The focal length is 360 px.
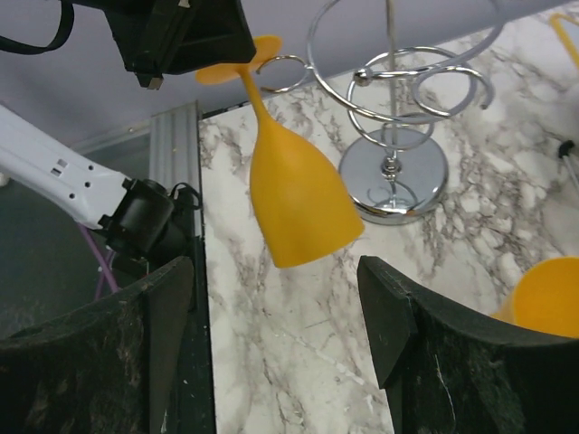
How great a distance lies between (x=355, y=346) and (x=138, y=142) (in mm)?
514

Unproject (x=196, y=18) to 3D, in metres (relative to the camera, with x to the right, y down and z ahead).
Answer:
(-0.053, -0.112, 0.197)

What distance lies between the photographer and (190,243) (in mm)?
513

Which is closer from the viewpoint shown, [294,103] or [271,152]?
[271,152]

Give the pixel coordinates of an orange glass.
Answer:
[543, 303]

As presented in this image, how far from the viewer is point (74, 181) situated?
35.4 cm

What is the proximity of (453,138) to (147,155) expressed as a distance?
0.497 meters

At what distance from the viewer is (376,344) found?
121 mm

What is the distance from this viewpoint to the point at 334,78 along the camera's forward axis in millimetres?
604

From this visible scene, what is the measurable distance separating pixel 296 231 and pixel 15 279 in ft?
1.822

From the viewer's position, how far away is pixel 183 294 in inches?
5.28

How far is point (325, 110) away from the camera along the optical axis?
22.55 inches

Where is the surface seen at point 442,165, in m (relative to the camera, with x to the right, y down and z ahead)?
(0.198, -0.070, 0.464)

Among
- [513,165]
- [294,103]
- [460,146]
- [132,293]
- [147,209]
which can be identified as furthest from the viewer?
[294,103]

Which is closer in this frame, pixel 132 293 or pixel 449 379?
pixel 449 379

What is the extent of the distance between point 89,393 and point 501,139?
1.757ft

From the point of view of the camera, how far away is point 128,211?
39.1cm

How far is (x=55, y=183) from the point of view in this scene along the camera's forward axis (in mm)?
342
